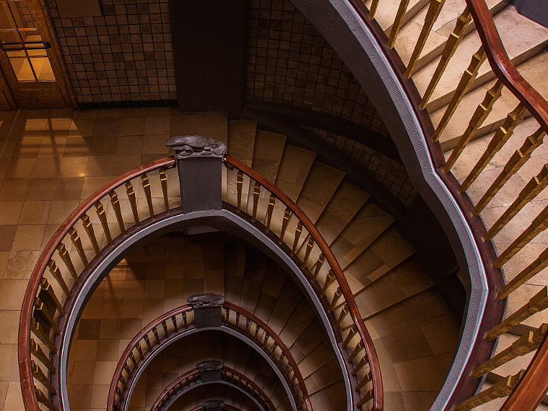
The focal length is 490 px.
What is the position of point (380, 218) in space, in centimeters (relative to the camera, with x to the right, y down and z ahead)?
(121, 13, 611)

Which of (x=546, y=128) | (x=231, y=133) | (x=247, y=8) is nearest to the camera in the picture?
(x=546, y=128)

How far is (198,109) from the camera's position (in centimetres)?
600

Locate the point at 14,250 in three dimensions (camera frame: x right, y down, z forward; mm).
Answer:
(-2735, 468, 4782)

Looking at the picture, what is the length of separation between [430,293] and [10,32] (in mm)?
5534

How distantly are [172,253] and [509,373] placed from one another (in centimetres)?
464

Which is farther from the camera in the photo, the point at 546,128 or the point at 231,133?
the point at 231,133

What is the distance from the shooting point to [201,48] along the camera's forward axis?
528 centimetres

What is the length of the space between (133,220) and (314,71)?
8.61 ft

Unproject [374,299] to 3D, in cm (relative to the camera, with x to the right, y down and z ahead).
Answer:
(102, 98, 552)

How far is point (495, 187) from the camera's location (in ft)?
8.69

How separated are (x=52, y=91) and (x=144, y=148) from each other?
4.79ft

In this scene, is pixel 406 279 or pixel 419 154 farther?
pixel 406 279

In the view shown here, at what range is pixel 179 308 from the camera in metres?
5.81

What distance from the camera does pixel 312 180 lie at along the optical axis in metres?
6.25

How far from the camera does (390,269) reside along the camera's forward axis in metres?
5.67

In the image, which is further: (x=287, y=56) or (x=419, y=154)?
(x=287, y=56)

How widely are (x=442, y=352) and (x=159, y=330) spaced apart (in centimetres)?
316

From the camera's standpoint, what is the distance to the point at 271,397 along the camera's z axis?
7431 mm

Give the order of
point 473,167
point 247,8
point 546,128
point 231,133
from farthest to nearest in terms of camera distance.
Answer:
point 231,133 > point 247,8 > point 473,167 > point 546,128

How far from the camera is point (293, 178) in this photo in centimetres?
607

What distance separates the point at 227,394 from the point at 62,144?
5.19m

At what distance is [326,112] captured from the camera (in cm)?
587
